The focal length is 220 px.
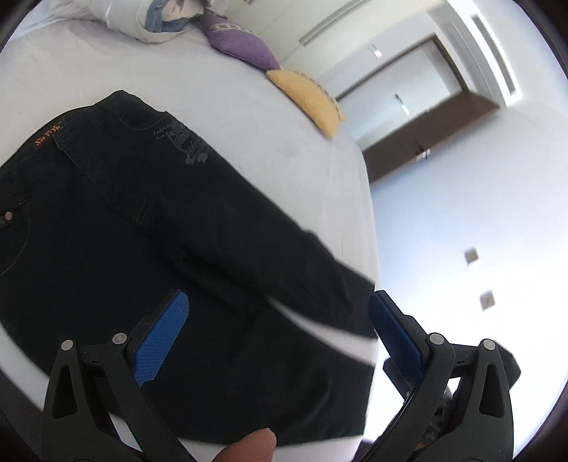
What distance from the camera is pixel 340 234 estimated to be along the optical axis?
66.2 cm

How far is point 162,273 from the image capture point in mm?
282

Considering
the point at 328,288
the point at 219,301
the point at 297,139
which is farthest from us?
the point at 297,139

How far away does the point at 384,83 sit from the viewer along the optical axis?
6.656 feet

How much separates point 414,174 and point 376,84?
4.142 feet

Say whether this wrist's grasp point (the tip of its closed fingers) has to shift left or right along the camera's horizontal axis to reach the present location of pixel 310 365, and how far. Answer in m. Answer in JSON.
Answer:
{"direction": "right", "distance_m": 0.058}

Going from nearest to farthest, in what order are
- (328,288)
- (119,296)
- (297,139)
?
(119,296), (328,288), (297,139)

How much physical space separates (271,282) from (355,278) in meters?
0.313

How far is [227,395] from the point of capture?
10.14 inches

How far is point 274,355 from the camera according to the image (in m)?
0.343

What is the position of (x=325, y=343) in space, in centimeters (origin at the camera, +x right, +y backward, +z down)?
(9.6, -43.2, 22.7)

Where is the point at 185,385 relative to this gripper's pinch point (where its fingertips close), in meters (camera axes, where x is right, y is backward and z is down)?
(-0.129, -0.099, 0.165)

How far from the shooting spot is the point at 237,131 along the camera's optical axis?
21.91 inches

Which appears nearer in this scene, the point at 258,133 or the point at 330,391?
the point at 330,391

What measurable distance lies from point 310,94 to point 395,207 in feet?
4.920

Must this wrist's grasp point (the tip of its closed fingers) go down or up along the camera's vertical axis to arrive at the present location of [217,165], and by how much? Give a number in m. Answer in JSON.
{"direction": "up", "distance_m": 0.189}

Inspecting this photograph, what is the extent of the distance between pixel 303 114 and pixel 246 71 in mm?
355

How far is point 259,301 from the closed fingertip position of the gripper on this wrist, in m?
0.258

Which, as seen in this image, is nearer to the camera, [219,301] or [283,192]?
[219,301]

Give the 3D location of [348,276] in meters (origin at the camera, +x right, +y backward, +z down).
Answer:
(0.188, -0.587, 0.107)

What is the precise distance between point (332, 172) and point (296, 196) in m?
0.331

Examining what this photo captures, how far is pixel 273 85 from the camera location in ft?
2.970

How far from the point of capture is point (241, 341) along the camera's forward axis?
31.8 centimetres

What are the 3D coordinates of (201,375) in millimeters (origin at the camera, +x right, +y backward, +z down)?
(-112, -250, 192)

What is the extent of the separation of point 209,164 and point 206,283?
24.3 centimetres

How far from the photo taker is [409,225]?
1.807m

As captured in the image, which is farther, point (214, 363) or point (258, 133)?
point (258, 133)
